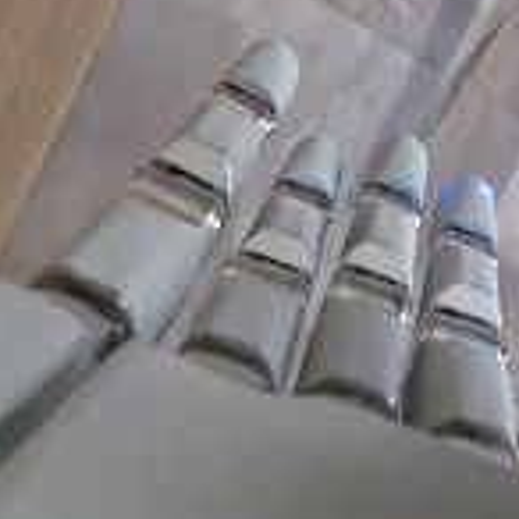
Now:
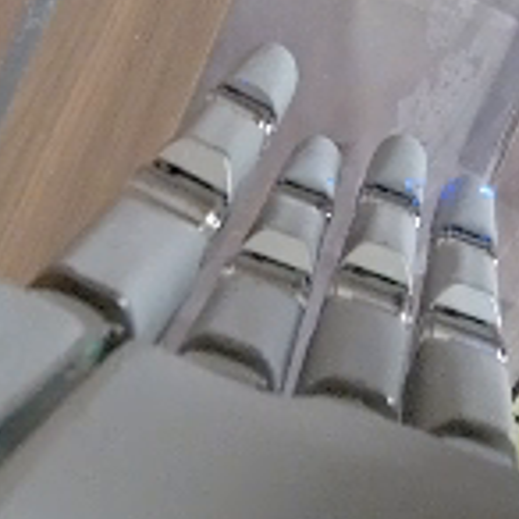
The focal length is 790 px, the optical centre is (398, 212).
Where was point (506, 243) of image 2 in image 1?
hidden
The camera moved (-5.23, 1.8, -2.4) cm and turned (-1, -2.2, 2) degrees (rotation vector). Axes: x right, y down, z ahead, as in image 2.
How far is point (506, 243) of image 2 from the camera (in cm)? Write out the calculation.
In image 1: hidden, so can't triangulate
Depth ~ 51.1 cm
